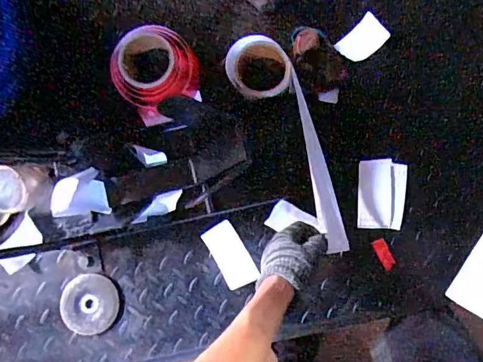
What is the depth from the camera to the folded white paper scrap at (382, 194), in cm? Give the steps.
Opposite edges: (382, 159), (382, 228)
Real span across the view ≈ 11.2 cm
Span in pixels = 228 - 159 = 69 px
Focal length ≈ 450 px
Distance = focal length * real span / span in pixels = 450 * 11.2 / 69 = 73.0 cm
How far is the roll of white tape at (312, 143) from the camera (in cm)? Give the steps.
Opposite edges: (233, 44), (349, 249)
Real span across the view ≈ 36.0 cm
Span in pixels = sqrt((349 - 233)^2 + (249 - 44)^2) = 236 px
Distance = focal length * real span / span in pixels = 450 * 36.0 / 236 = 68.6 cm
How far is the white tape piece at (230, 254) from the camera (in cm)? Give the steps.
Opposite edges: (214, 226), (246, 284)
Real span across the view ≈ 10.8 cm
Span in pixels = sqrt((246 - 214)^2 + (284 - 226)^2) = 66 px
Distance = focal length * real span / span in pixels = 450 * 10.8 / 66 = 73.6 cm
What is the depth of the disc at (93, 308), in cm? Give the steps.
Opposite edges: (89, 272), (89, 336)
Real span across the view ≈ 10.1 cm
Span in pixels = 336 - 272 = 64 px
Distance = focal length * real span / span in pixels = 450 * 10.1 / 64 = 71.0 cm
